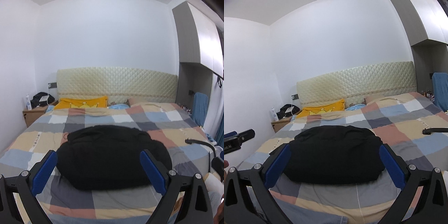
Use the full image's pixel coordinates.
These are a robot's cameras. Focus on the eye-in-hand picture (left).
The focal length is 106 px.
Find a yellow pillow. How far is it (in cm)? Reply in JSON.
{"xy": [83, 103], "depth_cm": 123.2}
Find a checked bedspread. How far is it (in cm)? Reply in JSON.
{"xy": [160, 118], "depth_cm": 97.1}
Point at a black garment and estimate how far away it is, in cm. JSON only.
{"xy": [110, 155], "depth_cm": 36.7}
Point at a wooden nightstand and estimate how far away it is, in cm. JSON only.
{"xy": [34, 113], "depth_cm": 122.7}
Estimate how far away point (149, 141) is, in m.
0.470
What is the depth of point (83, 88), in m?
1.364
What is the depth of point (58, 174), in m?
0.445
